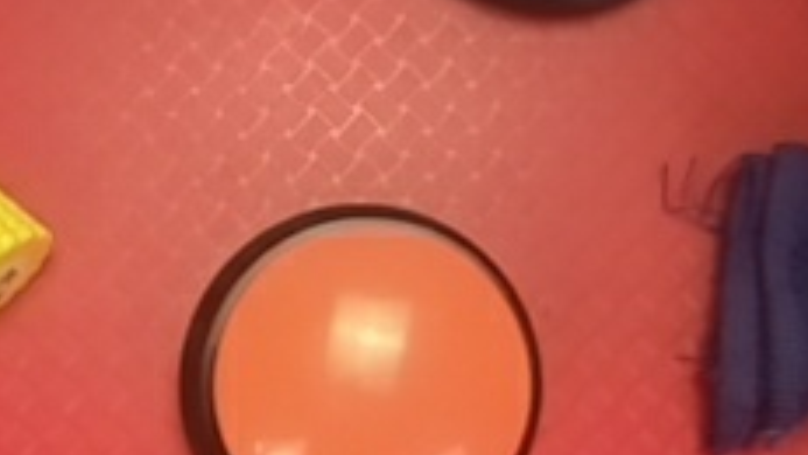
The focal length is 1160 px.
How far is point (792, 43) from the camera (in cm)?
29.5
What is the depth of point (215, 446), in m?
0.264
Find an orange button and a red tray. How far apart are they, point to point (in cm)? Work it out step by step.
Orange button: at (365, 383), depth ≈ 25.4 cm
Red tray: at (148, 68), depth ≈ 29.2 cm
Difference in the image plane ≈ 9.5 cm
Depth difference = 29.2 − 25.4 = 3.8 cm
Straight-line distance = √(difference in the image plane² + depth difference²) = √(9.5² + 3.8²) = 10.2 cm
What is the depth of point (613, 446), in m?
0.290
